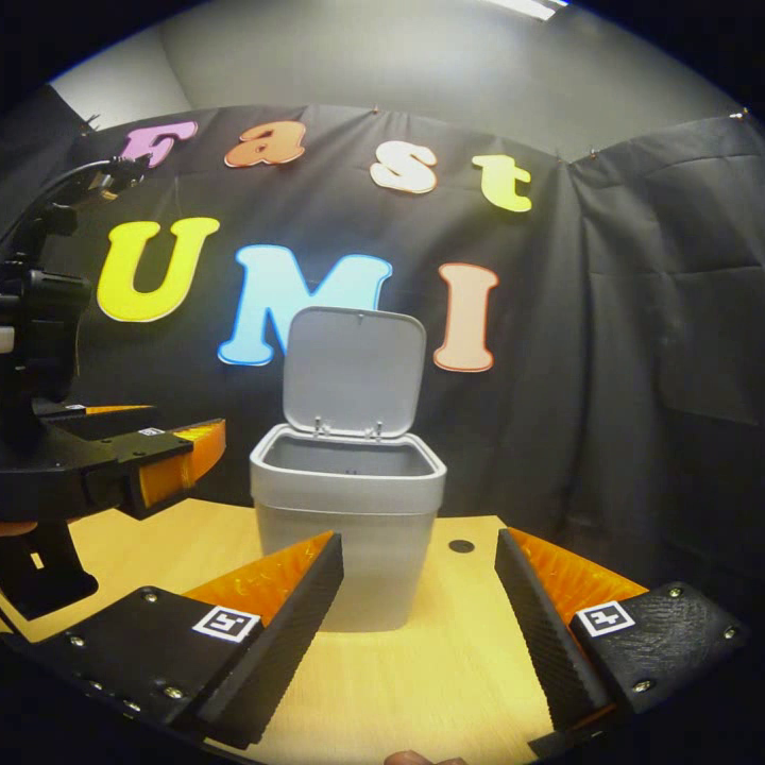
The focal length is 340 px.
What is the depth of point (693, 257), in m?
0.620
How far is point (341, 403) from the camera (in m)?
0.464
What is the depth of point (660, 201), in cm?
67.3
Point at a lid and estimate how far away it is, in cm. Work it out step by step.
Position in the image: (356, 349)
Edges: (284, 366), (421, 378)
Size in pixels = √((421 − 284)² + (378 − 366)²) = 138 px
True size ≈ 19.5 cm
Depth = focal length × true size ÷ size in pixels = 340 × 19.5 ÷ 138 = 48.0 cm
